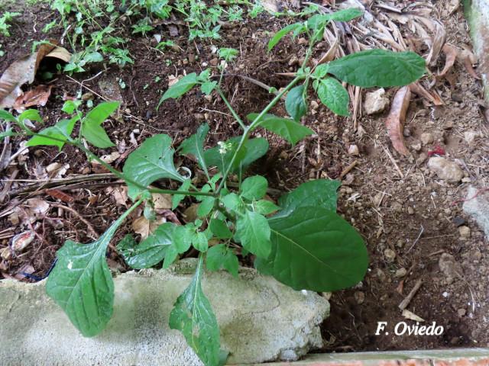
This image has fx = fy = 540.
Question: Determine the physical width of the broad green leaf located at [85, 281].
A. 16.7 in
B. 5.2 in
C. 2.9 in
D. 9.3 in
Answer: C.

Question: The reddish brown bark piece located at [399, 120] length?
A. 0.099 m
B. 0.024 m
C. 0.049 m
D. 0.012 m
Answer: A.

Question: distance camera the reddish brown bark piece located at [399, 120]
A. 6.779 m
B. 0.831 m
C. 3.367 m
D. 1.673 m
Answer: B.

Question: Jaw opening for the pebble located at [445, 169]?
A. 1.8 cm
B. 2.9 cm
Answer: B.

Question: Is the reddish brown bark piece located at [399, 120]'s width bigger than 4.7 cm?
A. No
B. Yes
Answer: A.

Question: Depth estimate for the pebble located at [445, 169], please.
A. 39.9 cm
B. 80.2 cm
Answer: B.

